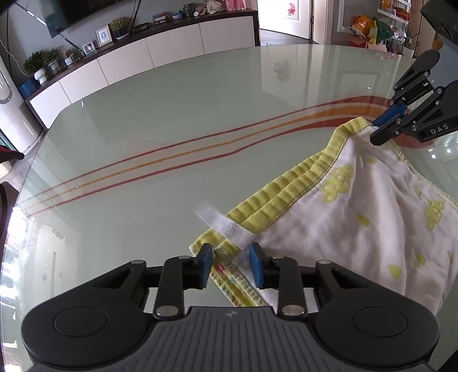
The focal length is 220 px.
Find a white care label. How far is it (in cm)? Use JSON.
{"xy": [223, 226], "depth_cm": 17.9}
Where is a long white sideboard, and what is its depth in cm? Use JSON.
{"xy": [128, 63], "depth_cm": 123.6}
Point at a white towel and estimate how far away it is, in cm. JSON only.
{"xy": [357, 222], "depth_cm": 16.3}
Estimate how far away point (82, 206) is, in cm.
23.7
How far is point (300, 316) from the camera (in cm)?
6.1
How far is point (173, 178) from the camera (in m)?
0.241
